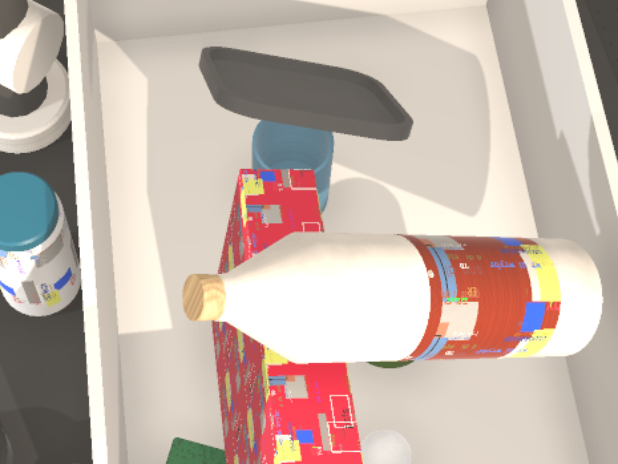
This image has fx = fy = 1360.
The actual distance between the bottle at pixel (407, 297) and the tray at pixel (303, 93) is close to 34.3 cm.
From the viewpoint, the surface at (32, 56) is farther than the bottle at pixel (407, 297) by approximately 23.2 cm.
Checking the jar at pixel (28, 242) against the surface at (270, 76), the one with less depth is the jar at pixel (28, 242).
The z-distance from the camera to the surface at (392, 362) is 116.3 cm.
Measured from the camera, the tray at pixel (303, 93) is 120.2 cm away.
